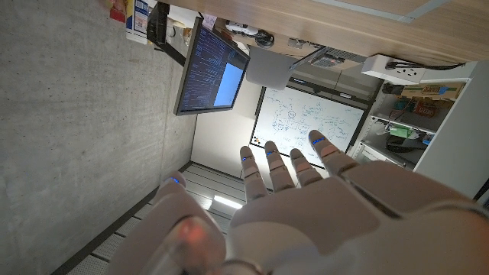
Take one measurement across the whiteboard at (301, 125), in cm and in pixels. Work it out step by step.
Physical size ≈ 114.9 cm
Edges: (259, 112), (350, 140)
Size in the image = sqrt((350 - 259)^2 + (140 - 112)^2) = 95 px
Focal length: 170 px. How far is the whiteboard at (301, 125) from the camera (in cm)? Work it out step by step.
Distance = focal length * physical size / size in the image = 170 * 114.9 / 95 = 205.6 cm
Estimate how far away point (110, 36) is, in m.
1.036
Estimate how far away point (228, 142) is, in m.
2.623
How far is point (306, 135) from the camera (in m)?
2.123
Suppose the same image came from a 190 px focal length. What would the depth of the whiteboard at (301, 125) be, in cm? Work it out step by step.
Distance = focal length * physical size / size in the image = 190 * 114.9 / 95 = 229.8 cm
